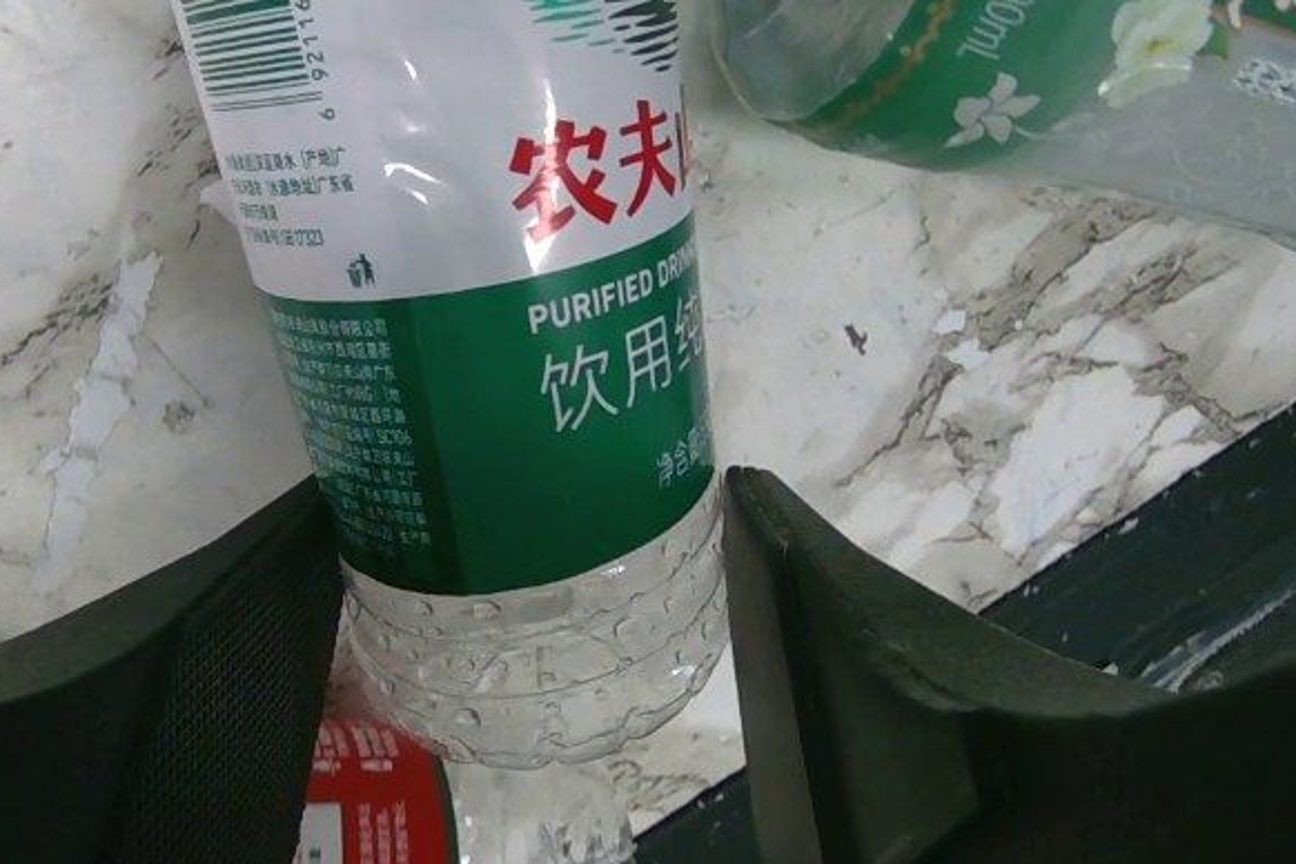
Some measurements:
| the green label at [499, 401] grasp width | 5.1 cm |
